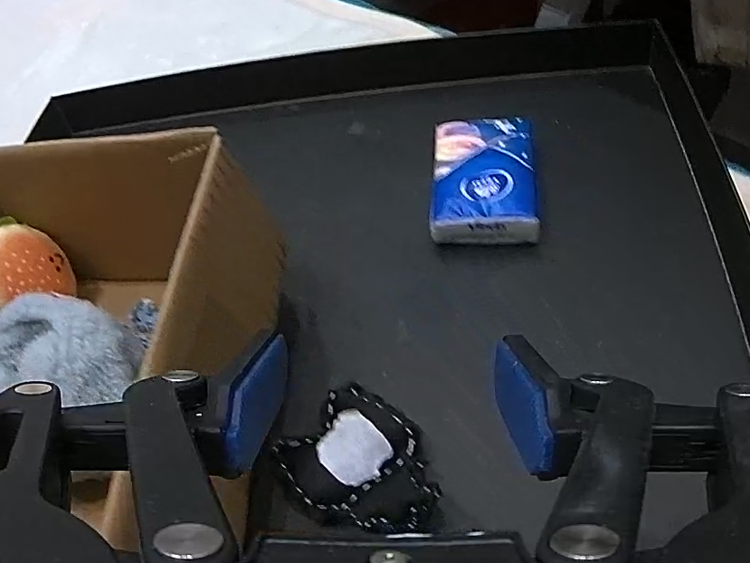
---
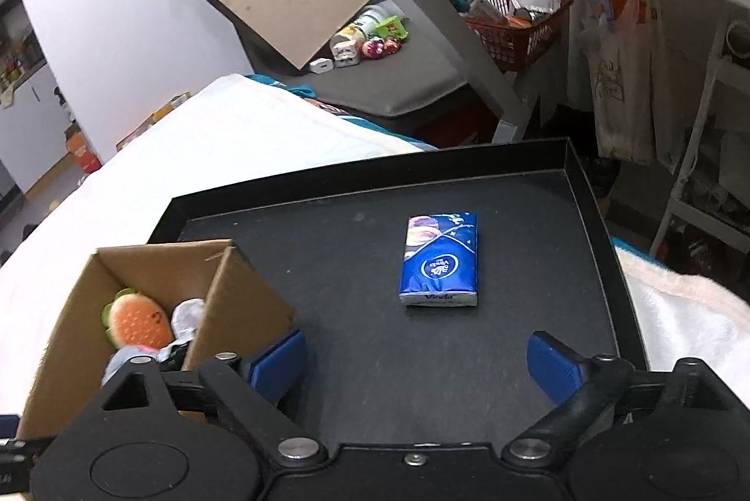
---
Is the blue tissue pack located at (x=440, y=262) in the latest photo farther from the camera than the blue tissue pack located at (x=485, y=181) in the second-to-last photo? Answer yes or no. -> No
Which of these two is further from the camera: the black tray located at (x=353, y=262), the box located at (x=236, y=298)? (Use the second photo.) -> The black tray
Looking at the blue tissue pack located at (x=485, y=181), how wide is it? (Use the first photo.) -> 5.1 centimetres
